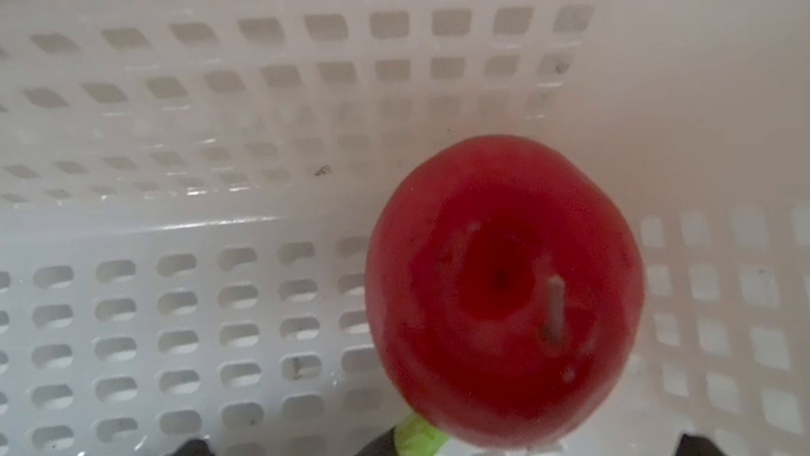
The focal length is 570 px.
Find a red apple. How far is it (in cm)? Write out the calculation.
Position in the image: (502, 263)
Opposite edges: (390, 199), (611, 387)
Size in the image = √((611 − 390)² + (387 − 199)²) = 290 px
Physical size ≈ 5.7 cm
Depth = focal length × physical size ÷ size in the image = 570 × 5.7 ÷ 290 = 11.2 cm
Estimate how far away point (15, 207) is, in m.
0.140
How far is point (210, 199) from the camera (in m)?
0.149
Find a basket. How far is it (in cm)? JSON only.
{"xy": [59, 35], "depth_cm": 8.6}
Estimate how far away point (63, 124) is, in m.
0.108
